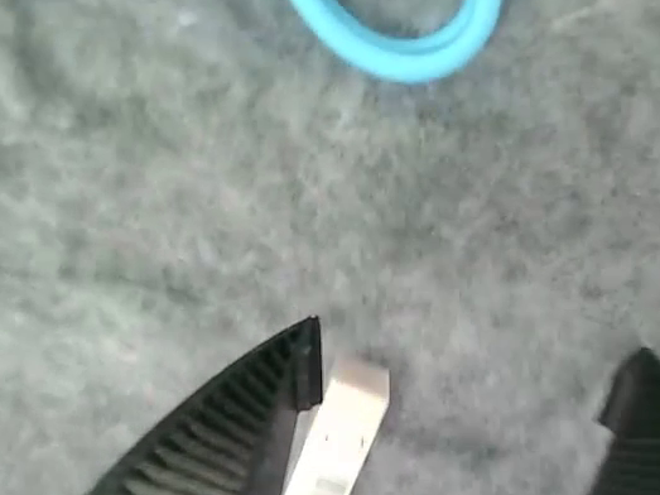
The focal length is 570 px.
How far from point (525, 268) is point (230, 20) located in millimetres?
91

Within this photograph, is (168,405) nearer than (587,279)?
No

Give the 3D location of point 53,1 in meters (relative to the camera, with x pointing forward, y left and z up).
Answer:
(0.128, 0.059, 0.053)

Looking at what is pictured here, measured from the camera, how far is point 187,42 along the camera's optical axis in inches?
5.05

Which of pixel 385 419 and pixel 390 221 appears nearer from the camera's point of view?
pixel 390 221

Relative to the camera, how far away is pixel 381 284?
146mm

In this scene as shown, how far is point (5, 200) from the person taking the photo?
14.5 cm

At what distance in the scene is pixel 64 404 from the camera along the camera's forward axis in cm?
16.6

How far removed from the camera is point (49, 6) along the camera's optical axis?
0.420 feet

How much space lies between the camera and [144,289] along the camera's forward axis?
0.496 ft

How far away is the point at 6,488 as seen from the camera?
0.179 metres

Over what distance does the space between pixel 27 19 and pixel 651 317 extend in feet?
0.541

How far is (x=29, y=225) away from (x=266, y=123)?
0.065m

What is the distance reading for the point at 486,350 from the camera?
0.493 feet

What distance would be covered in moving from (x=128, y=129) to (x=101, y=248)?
0.032 meters

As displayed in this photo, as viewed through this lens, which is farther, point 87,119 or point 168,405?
point 168,405

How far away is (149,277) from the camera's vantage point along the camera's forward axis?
5.90 inches

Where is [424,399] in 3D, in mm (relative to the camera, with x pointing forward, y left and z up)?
(157, -26, -42)

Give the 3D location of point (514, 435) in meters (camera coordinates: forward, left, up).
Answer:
(0.159, -0.052, -0.053)

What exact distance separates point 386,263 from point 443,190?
0.023m

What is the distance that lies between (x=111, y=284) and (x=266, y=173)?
0.051 meters
